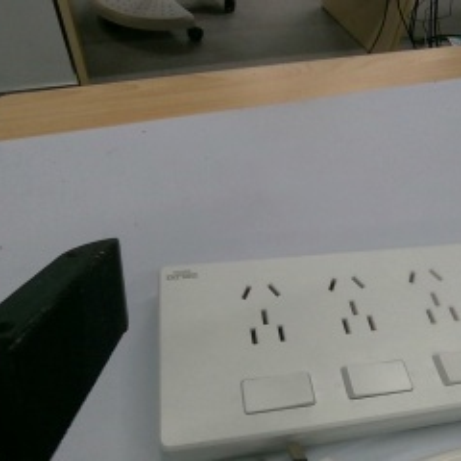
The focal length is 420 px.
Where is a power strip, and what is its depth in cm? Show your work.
Position in the image: (327, 348)
Edges: (343, 254), (358, 434)
Size in pixels = sqrt((358 - 343)^2 + (434 - 254)^2) = 181 px
Actual size ≈ 8.8 cm
Depth = focal length * actual size / size in pixels = 420 * 8.8 / 181 = 20.4 cm
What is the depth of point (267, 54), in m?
1.659
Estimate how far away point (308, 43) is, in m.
1.752
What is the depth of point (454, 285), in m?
0.219
